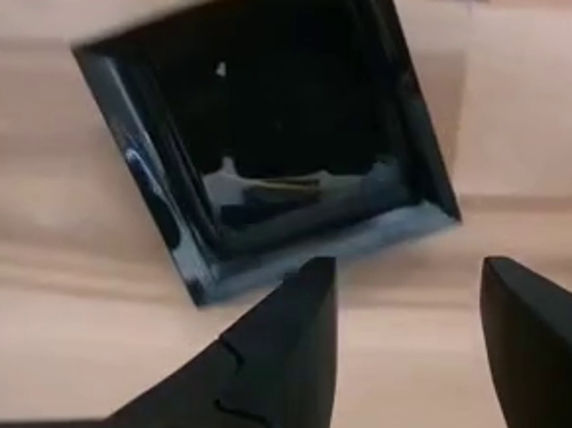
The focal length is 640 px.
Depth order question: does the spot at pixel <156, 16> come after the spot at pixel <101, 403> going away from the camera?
No.
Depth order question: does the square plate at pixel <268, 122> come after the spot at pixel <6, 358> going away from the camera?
No.
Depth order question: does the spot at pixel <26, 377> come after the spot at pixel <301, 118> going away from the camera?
Yes.
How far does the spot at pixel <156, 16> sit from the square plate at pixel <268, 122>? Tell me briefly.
About 0.032 m.
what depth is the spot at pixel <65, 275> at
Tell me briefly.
0.165 m.
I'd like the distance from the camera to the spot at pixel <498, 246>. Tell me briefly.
I'd estimate 0.157 m.
